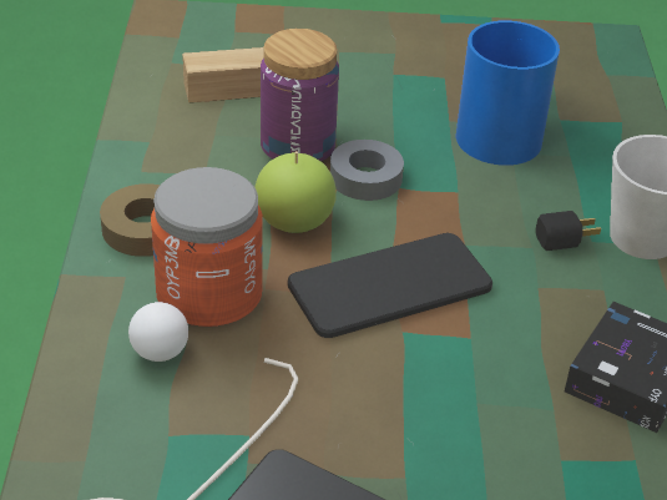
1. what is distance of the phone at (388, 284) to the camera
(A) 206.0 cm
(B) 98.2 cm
B
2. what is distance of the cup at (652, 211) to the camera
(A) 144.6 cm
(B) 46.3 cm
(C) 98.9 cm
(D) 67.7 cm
C
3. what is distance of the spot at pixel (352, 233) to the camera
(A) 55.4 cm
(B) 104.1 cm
B
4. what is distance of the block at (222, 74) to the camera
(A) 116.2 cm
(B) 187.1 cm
A
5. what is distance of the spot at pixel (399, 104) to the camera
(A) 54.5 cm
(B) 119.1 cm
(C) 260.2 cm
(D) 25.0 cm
B
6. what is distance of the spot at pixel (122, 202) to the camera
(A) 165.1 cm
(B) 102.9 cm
B
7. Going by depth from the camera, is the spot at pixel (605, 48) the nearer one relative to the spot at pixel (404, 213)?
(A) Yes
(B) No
B
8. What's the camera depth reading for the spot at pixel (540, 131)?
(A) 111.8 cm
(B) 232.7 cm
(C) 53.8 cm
A
